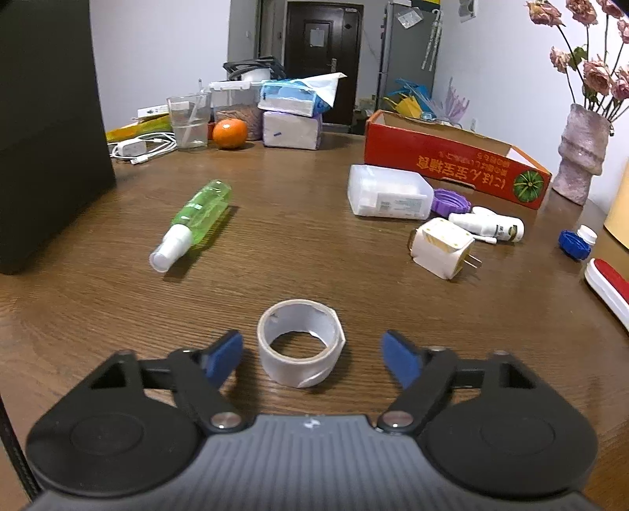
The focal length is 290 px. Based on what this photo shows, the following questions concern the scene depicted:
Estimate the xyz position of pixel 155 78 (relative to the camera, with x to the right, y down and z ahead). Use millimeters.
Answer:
(-1539, -1797, 2154)

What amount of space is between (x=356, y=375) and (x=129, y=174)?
44.7 cm

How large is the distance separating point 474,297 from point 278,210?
20.7 centimetres

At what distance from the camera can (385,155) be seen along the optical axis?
0.431 meters

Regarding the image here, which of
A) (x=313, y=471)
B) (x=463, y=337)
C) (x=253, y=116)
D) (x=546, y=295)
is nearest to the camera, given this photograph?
(x=313, y=471)

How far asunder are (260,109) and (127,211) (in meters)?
0.330

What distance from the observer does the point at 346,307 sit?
197mm

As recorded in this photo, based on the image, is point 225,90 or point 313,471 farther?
point 225,90

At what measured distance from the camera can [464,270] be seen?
23.8 centimetres

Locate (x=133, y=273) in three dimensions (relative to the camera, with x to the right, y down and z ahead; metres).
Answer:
(-0.147, 0.009, 0.208)

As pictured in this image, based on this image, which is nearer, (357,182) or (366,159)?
(357,182)

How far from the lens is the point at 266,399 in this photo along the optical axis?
13.9 centimetres

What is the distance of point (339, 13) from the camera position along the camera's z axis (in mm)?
3253

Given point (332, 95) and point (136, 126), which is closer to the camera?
point (332, 95)

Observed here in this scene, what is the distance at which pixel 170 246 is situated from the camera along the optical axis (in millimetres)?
203

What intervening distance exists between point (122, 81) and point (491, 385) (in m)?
3.489

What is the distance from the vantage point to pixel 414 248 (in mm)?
237

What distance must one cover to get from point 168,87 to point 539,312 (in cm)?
310.4

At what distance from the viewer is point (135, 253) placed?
22.9 cm

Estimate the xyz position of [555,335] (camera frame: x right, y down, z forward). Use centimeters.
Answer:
(19.9, 6.1, 17.5)

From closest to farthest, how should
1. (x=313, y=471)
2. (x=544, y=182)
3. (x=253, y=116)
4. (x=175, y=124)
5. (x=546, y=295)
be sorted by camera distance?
(x=313, y=471)
(x=546, y=295)
(x=544, y=182)
(x=175, y=124)
(x=253, y=116)

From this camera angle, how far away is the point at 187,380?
0.250ft

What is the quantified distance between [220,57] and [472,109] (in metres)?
2.130
